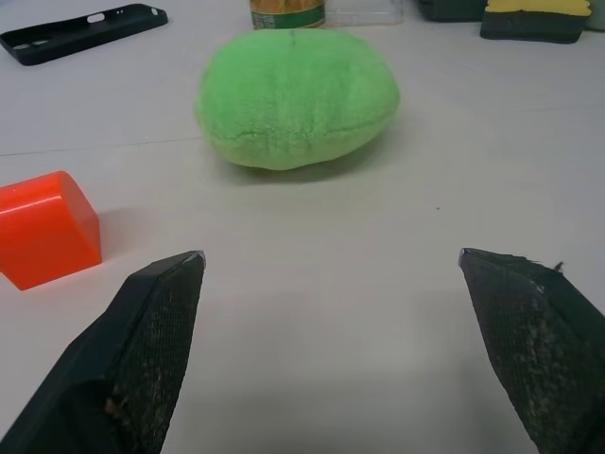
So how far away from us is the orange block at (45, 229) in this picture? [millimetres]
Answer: 134 millimetres, roughly.
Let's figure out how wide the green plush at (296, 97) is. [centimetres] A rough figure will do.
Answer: It's about 6 centimetres across.
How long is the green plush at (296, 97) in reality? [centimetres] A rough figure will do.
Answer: It measures roughly 9 centimetres.
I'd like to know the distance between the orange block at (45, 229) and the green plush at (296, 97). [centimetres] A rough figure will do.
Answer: Looks like 11 centimetres.
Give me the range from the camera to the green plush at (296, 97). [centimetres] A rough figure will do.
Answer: The depth is 15 centimetres.
